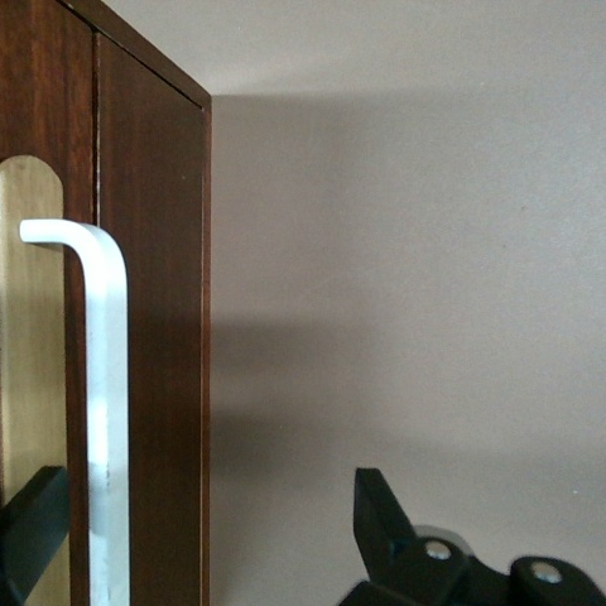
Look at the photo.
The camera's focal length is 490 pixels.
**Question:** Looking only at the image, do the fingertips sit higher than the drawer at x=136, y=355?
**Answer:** No.

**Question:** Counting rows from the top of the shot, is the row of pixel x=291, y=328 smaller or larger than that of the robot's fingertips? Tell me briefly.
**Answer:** The row number is smaller for pixel x=291, y=328.

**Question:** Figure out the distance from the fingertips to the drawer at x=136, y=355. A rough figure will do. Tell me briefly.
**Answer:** It measures 3 inches.

